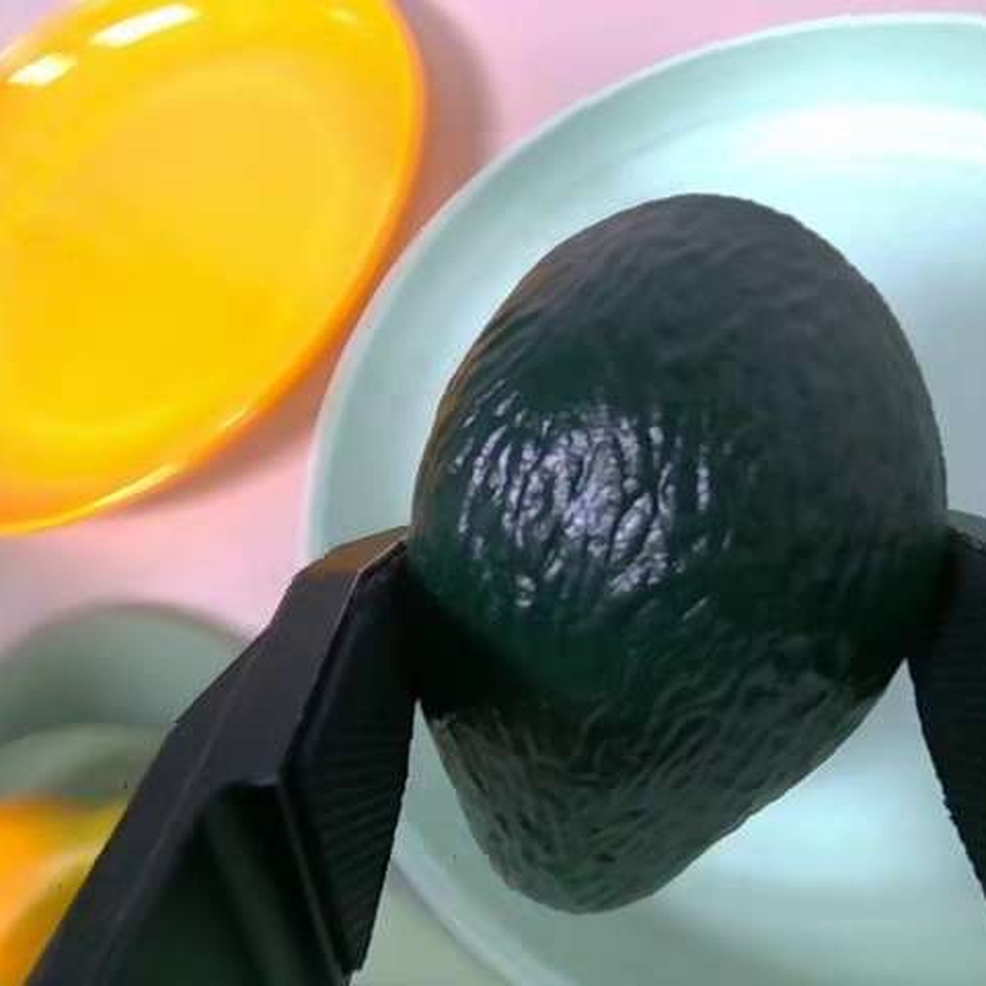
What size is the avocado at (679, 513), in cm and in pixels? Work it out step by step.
True span ≈ 6.8 cm
Edges: (440, 753), (886, 307)
Apparent span = √((886 - 440)² + (753 - 307)²) = 631 px
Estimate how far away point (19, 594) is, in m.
0.209
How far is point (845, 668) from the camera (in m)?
0.077
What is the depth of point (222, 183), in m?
0.248
